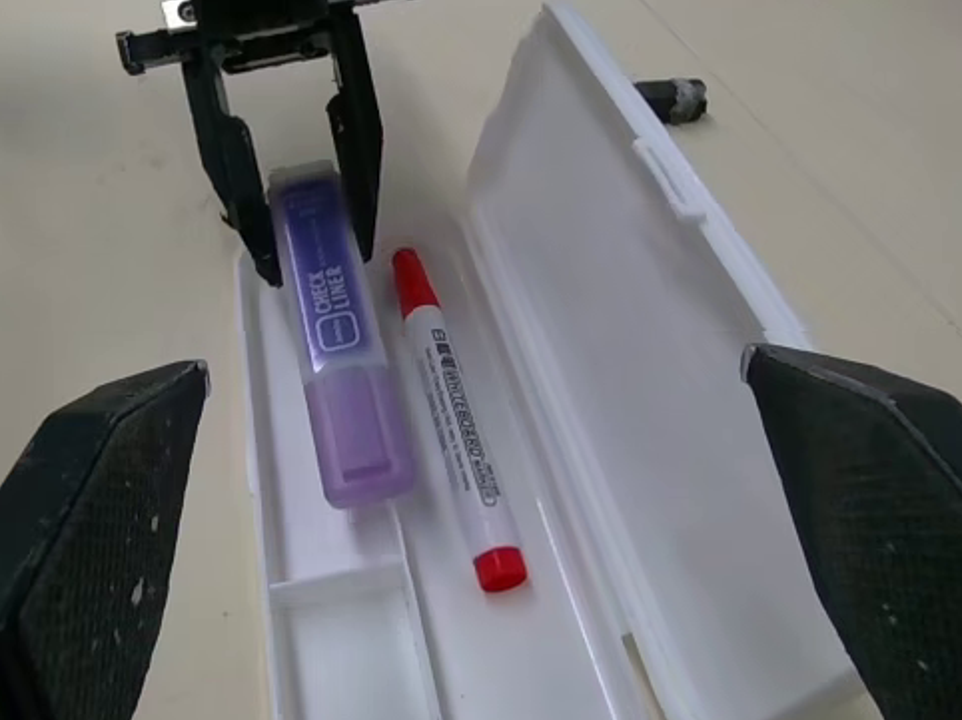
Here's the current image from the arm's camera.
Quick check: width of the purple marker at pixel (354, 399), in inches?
~0.9 in

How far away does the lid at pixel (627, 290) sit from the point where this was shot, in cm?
~20.6 cm

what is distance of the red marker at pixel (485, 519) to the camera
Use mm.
~223 mm

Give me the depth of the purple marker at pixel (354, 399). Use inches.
~8.7 in

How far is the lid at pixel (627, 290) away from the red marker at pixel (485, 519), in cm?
~7.6 cm

